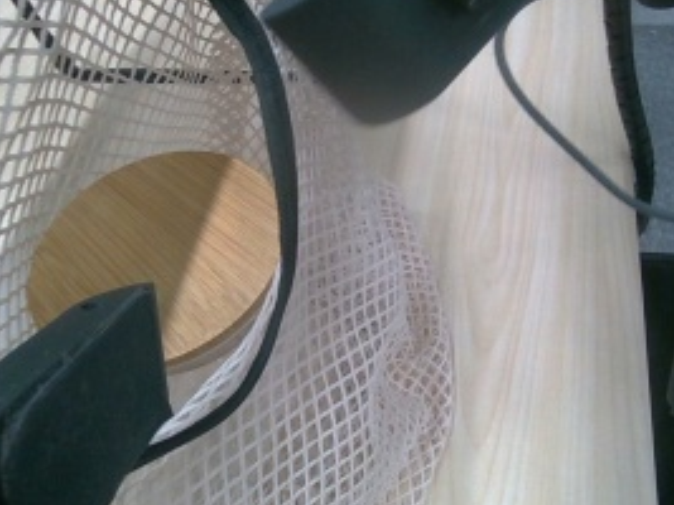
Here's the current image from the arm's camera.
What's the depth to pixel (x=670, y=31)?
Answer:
53.2 inches
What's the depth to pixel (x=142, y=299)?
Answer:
3.2 inches
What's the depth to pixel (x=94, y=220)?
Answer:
6.1 inches
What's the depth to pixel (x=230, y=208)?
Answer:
6.0 inches
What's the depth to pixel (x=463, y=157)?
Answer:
12.8 inches
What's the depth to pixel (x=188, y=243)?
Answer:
5.8 inches
